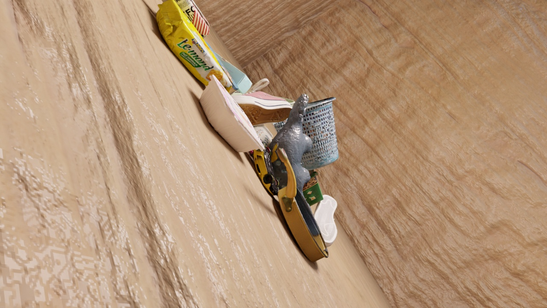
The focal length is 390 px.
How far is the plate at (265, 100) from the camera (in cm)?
129.4
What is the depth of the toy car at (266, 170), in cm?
97.6
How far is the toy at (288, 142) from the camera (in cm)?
106.5
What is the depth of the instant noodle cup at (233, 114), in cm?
86.5
